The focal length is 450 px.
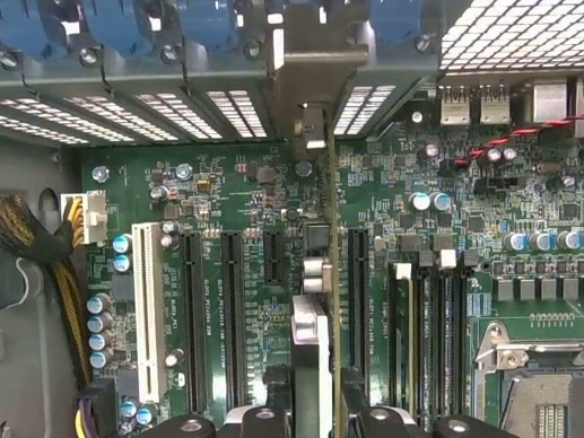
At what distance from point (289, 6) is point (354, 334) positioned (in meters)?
0.16

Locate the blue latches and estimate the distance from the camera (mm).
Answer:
(109,7), 94 mm

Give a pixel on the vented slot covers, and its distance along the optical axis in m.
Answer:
(154, 114), 0.152 m

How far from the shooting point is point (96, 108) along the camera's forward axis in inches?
5.50

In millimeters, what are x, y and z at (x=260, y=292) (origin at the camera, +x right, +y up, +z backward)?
(-16, -37, -219)

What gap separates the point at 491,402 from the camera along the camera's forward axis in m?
0.22

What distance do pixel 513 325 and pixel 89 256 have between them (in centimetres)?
21.3

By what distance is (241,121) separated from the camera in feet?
0.55

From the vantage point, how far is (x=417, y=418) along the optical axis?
217 mm

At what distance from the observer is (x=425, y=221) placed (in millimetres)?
217

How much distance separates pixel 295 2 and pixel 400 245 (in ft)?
0.45

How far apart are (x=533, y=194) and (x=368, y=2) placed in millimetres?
159

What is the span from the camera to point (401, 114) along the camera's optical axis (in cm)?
21.1

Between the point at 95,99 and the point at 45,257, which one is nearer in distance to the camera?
the point at 95,99

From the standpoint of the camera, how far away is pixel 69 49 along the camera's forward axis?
10.8cm

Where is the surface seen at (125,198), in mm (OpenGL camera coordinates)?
(-82, 10, -219)

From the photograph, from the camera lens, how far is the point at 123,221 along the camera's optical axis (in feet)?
0.72

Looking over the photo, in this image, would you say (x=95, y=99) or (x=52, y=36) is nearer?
(x=52, y=36)

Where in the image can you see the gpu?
[314, 408]

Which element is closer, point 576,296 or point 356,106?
point 356,106
